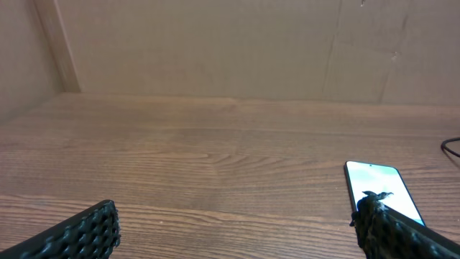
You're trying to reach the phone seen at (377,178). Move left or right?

Right

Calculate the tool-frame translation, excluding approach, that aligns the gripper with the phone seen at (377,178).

Right: 216 mm; down: 142 mm

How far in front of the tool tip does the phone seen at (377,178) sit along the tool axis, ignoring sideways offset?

204 mm

